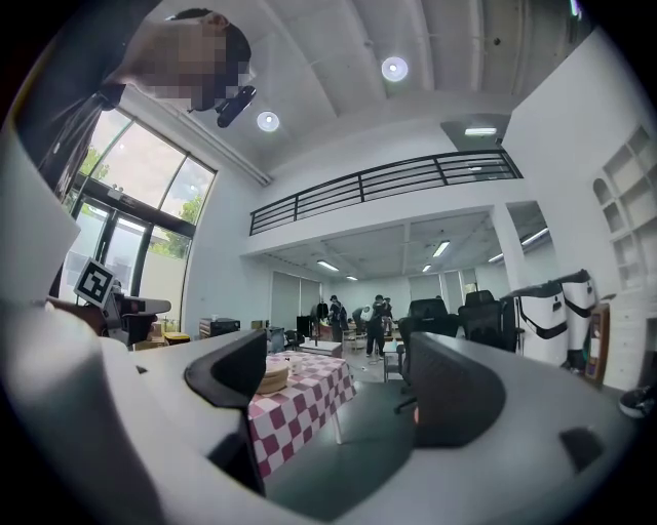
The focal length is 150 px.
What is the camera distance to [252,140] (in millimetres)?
3630

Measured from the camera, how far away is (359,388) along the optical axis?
158.2cm

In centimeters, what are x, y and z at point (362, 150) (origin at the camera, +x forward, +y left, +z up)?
(299.9, -62.4, 245.4)

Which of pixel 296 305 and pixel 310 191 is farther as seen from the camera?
pixel 296 305

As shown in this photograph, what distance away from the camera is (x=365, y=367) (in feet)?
9.186

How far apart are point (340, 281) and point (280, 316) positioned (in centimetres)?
316.7

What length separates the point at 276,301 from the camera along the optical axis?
4.473m

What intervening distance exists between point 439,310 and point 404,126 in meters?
3.823

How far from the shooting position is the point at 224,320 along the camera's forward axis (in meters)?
2.204

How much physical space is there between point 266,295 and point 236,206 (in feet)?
8.408

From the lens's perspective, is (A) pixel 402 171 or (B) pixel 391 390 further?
(A) pixel 402 171

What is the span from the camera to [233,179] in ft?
11.209

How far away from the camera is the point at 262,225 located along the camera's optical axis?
12.195 ft

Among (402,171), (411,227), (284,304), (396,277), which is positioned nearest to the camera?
(402,171)

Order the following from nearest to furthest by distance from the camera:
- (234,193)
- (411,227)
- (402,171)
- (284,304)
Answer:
(402,171), (411,227), (234,193), (284,304)

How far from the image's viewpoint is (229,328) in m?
2.165

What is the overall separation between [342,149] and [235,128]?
316.1cm

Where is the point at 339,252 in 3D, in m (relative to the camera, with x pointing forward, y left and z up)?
(4.131, -0.120, 0.197)

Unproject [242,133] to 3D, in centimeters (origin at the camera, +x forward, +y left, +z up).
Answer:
(333.4, 266.1, 366.0)

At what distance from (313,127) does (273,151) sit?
148.0cm

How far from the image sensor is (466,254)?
165.23 inches

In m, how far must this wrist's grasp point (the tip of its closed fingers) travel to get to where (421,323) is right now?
1.250

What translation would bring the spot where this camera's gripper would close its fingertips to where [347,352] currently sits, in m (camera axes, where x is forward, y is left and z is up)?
(3.867, -0.362, -2.547)

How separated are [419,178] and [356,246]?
202.2cm

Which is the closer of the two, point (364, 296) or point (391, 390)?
point (391, 390)

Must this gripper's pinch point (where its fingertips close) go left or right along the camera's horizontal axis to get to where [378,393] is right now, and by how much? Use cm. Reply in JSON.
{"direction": "right", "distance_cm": 50.7}

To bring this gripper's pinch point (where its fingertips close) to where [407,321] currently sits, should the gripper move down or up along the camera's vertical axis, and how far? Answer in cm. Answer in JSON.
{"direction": "down", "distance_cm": 44.1}
